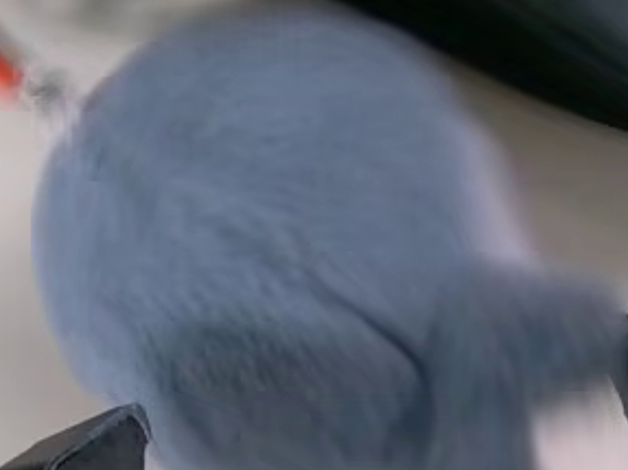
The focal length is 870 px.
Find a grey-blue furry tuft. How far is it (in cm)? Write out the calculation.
Pixel: (270, 274)
Edge pixels: (157, 456), (469, 169)
Size in pixels = √((469 - 157)² + (456 - 169)²) = 424 px
Actual size ≈ 5.2 cm
Depth = focal length × actual size / size in pixels = 870 × 5.2 / 424 = 10.7 cm
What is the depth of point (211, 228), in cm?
10.2
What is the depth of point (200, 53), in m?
0.112
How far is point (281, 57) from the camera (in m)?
0.108
